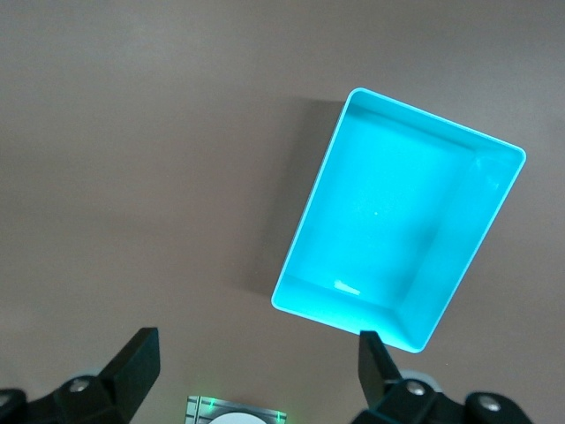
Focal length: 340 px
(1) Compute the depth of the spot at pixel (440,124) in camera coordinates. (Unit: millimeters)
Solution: about 442 mm
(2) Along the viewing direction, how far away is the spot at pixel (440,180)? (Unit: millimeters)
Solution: about 538 mm
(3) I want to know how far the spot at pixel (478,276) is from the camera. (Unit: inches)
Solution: about 22.8 in
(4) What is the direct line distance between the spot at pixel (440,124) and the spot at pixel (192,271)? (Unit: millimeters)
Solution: about 450 mm
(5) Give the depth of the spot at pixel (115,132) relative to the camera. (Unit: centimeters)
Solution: about 53.6 cm
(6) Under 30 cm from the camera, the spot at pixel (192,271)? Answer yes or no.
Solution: no
